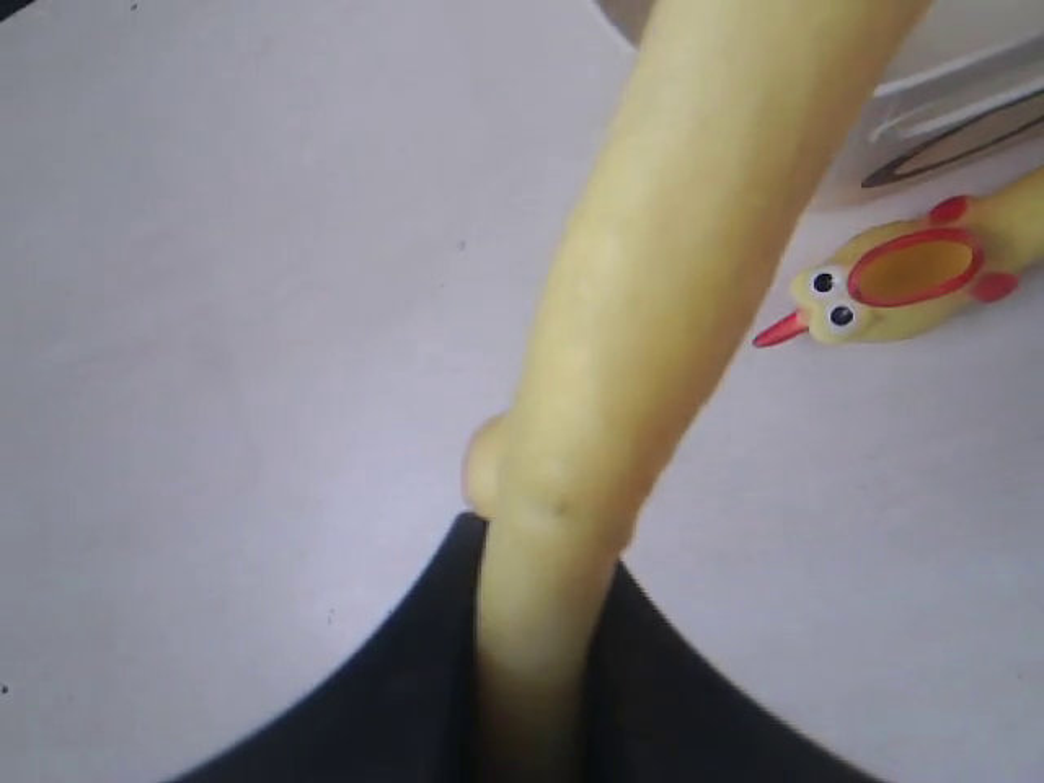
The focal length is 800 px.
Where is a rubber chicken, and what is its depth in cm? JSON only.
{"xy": [901, 278], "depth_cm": 23.3}
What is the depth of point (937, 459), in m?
0.272
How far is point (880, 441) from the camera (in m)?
0.278
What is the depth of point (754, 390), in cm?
29.3
